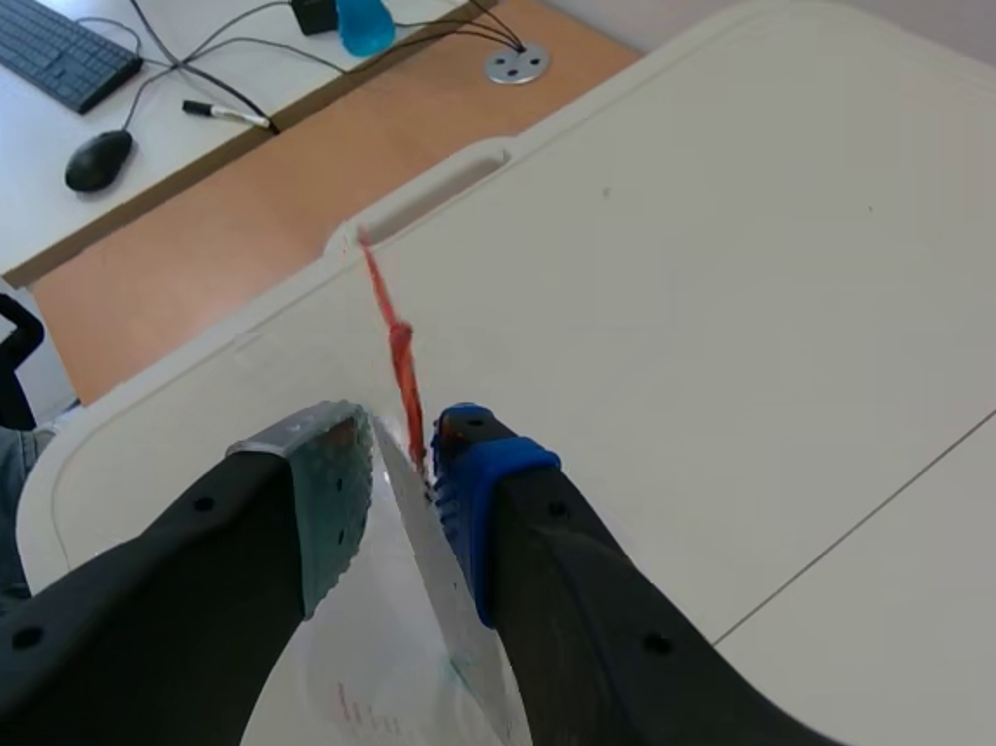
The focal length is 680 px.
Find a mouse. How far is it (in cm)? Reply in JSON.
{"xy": [96, 163], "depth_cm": 80.5}
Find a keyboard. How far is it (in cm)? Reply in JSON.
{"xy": [65, 59], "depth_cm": 96.1}
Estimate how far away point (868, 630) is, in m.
0.24
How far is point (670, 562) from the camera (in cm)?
26.2
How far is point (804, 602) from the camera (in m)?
0.25
